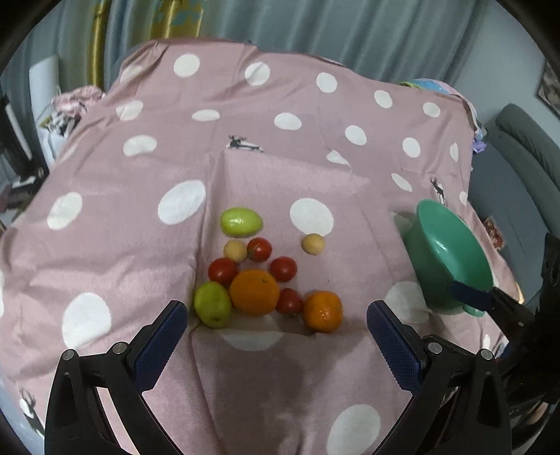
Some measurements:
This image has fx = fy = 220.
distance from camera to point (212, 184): 0.261 metres
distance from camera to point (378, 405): 0.160 metres
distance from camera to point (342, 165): 0.380 metres
